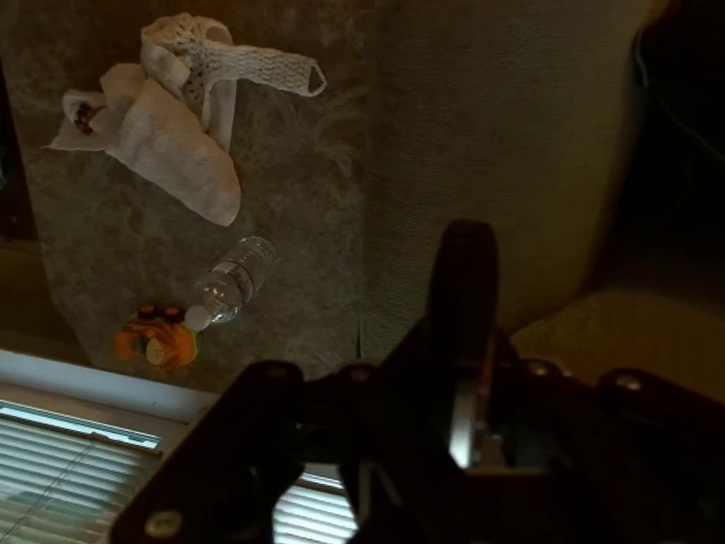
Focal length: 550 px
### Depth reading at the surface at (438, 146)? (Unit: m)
0.529

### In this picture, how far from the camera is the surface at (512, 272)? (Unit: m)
0.572

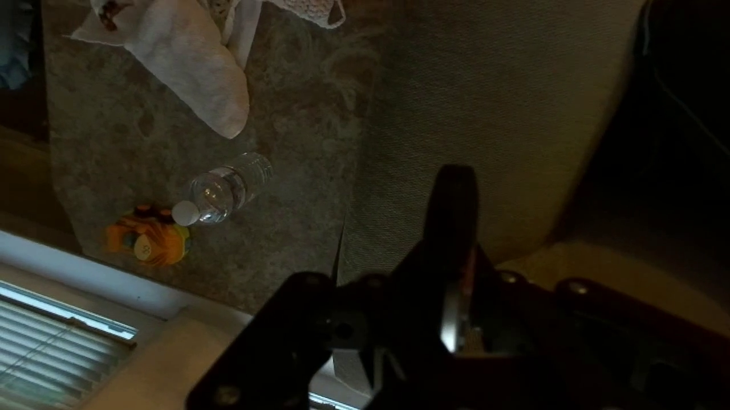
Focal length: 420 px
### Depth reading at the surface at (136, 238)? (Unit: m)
0.679

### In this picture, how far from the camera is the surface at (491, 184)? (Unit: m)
0.441

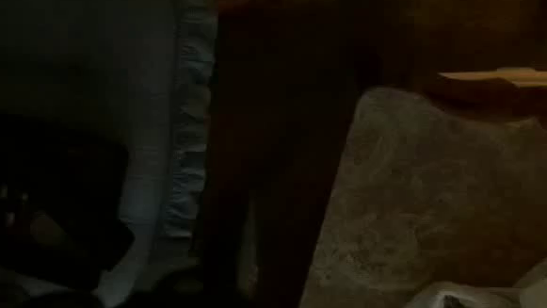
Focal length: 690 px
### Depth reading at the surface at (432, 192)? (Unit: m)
0.685

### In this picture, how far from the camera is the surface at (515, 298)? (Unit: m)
0.675

